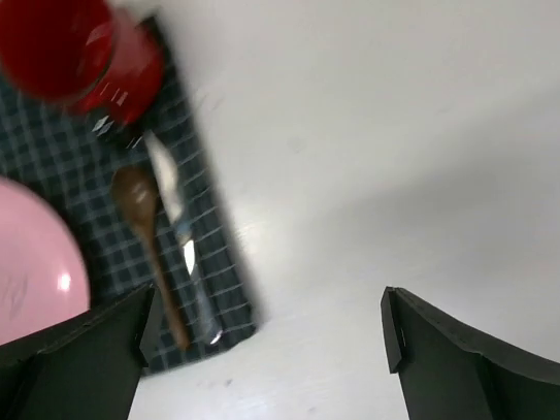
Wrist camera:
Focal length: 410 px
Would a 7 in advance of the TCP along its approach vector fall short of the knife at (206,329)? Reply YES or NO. NO
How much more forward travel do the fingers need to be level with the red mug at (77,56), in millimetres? 248 mm
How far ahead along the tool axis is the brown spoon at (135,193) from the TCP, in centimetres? 16.5 cm
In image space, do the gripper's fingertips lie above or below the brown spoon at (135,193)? below
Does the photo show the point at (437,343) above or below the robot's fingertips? below
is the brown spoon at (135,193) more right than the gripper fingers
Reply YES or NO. NO
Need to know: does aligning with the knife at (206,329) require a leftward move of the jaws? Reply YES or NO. YES
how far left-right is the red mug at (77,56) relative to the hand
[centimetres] left by 16.7 cm
